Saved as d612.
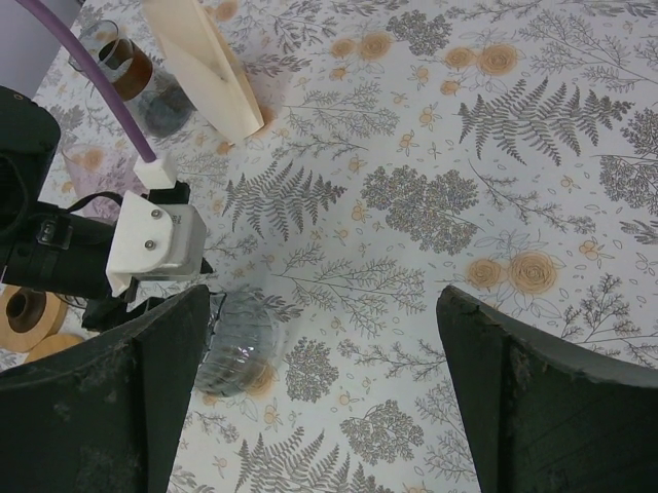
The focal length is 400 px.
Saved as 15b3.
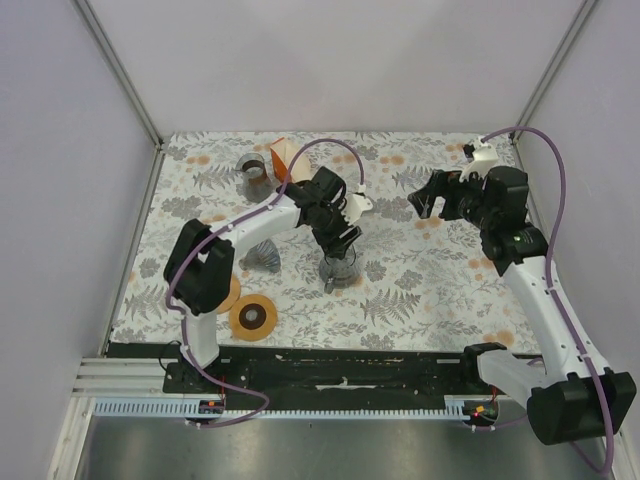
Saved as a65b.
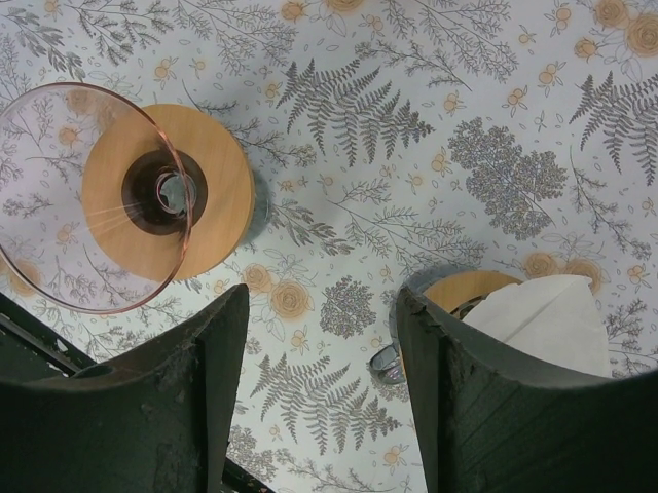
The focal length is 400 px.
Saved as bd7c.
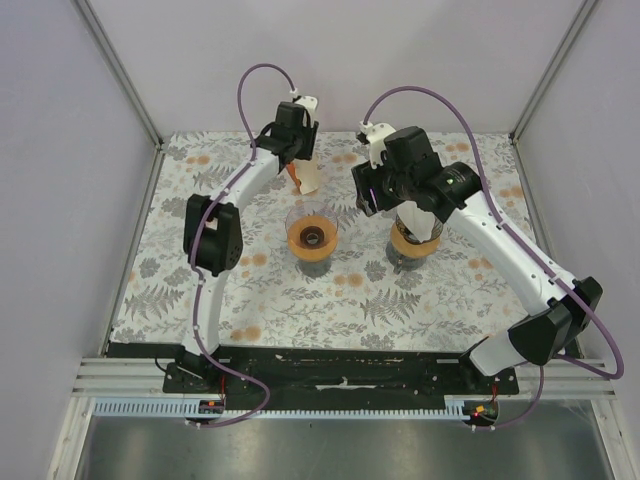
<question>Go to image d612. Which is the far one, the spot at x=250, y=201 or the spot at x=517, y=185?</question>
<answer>spot at x=250, y=201</answer>
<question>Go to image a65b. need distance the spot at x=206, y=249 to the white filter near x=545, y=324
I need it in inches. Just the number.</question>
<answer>8.5</answer>
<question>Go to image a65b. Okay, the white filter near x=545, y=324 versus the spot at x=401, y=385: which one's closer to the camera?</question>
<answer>white filter near x=545, y=324</answer>
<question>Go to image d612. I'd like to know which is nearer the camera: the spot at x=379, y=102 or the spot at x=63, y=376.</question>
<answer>spot at x=63, y=376</answer>
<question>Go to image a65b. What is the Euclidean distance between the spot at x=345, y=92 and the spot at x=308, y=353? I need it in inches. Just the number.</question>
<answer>10.5</answer>
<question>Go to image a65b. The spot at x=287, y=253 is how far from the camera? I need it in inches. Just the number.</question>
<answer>16.2</answer>
